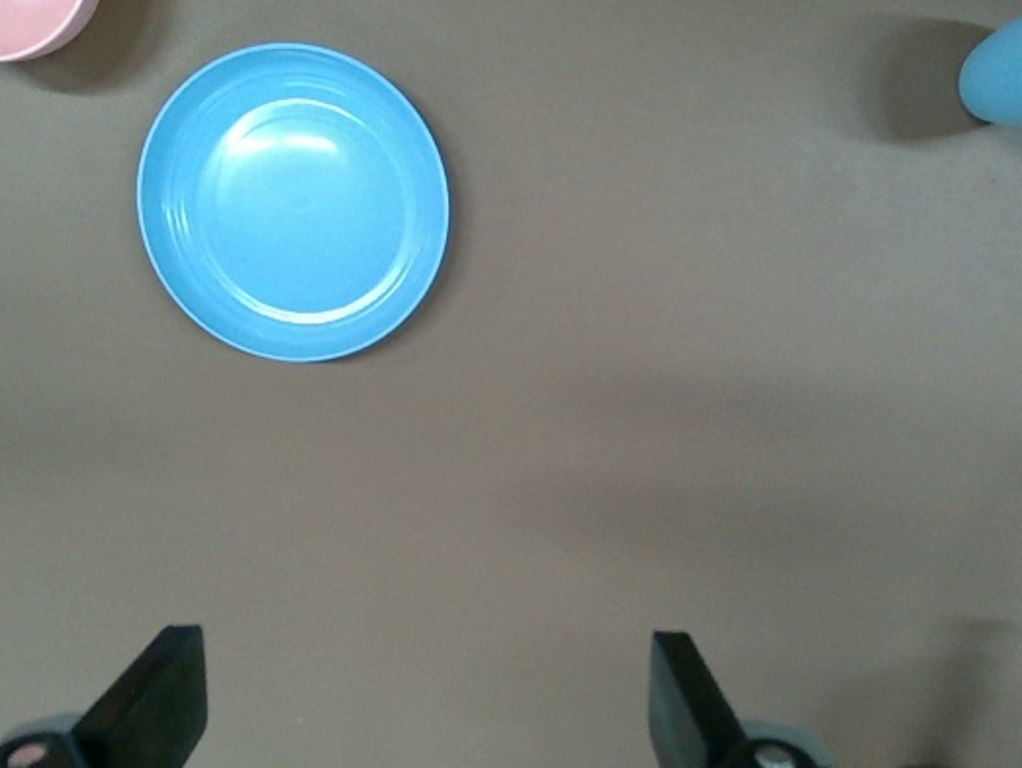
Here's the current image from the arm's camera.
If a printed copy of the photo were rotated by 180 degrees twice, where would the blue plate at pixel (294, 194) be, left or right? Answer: Left
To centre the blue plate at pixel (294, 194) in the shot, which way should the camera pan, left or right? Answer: Left
